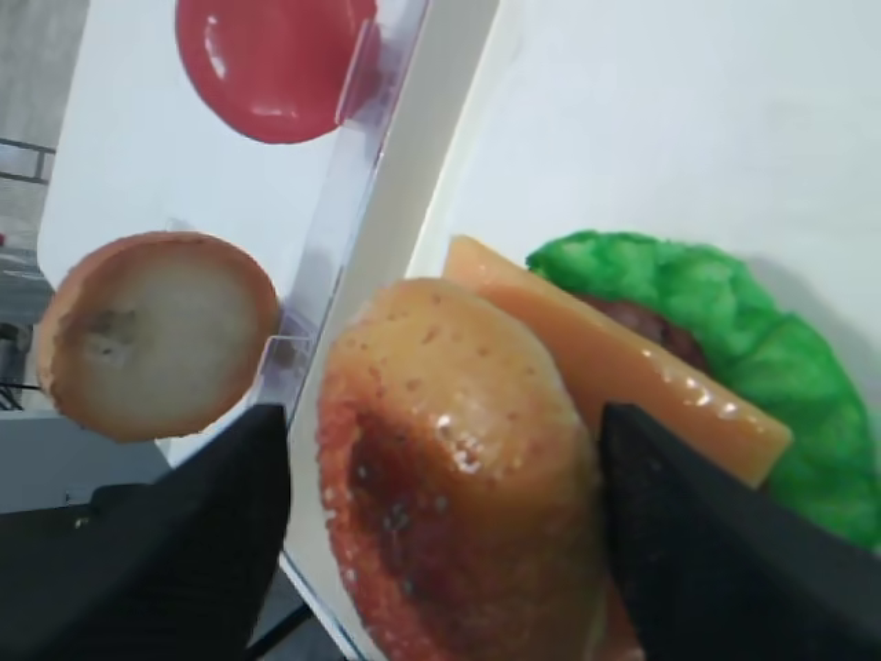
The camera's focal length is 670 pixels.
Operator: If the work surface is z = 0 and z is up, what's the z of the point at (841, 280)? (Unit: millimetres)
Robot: 0 mm
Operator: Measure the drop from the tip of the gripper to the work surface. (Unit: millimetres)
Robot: 92 mm
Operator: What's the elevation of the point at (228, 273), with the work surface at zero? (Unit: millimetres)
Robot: 39 mm
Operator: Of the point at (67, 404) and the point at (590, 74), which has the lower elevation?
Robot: The point at (590, 74)
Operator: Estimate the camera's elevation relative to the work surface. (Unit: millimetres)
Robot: 181 mm
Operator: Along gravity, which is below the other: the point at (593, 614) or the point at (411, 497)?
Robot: The point at (593, 614)
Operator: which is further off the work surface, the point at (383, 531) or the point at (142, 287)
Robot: The point at (383, 531)
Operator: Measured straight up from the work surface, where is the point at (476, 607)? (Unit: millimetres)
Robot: 102 mm
